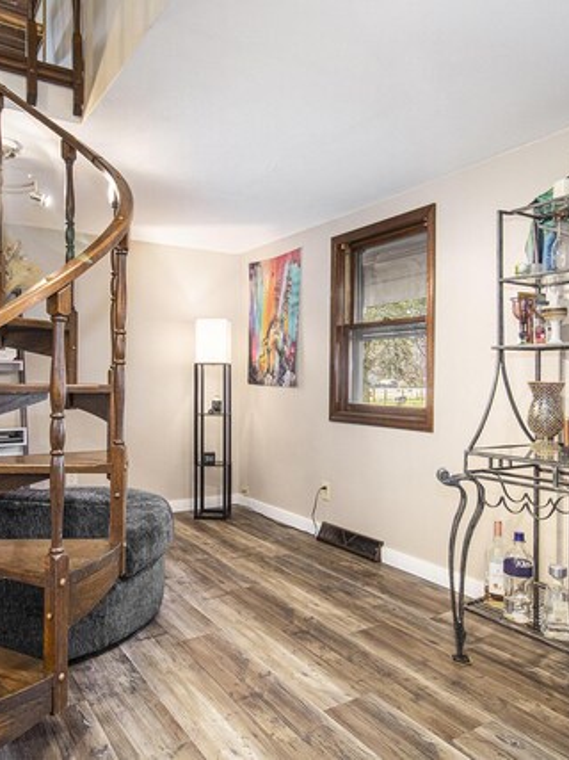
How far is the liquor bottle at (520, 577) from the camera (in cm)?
239.3
